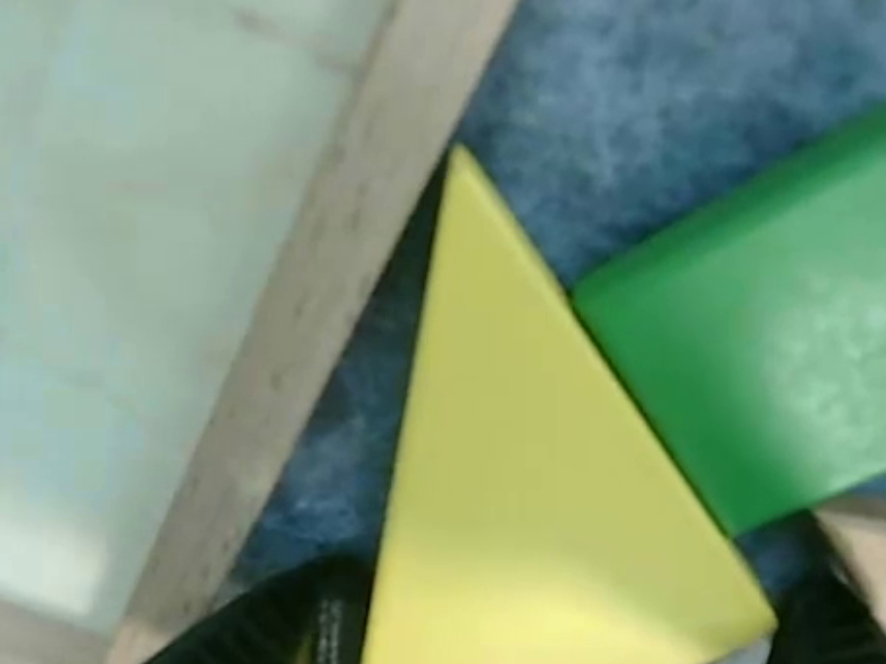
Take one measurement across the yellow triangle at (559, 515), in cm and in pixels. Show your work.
Physical size ~ 3.8 cm
Edges: (393, 486), (729, 546)
Apparent size = sqrt((729 - 393)**2 + (546 - 486)**2) = 341 px
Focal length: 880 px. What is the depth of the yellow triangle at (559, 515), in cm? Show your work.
Depth = focal length * physical size / apparent size = 880 * 3.8 / 341 = 9.8 cm
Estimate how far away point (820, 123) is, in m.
0.086
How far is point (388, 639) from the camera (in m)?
0.105
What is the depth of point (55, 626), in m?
0.114
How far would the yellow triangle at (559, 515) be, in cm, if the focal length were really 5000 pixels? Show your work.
Depth = focal length * physical size / apparent size = 5000 * 3.8 / 341 = 55.7 cm
